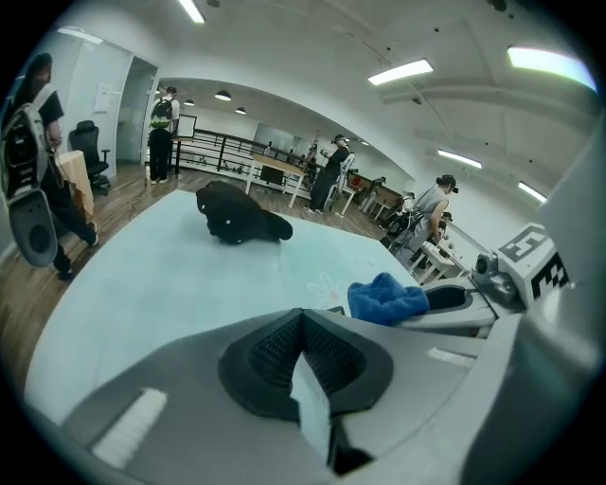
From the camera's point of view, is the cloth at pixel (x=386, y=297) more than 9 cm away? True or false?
True.
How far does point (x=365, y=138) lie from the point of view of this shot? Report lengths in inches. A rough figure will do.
~123 in.
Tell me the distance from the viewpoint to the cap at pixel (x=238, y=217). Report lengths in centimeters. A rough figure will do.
~30 cm.
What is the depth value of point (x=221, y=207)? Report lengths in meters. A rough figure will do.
~0.29 m.
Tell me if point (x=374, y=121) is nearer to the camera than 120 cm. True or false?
False.
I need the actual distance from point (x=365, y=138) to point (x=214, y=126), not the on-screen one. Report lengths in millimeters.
~5843 mm.
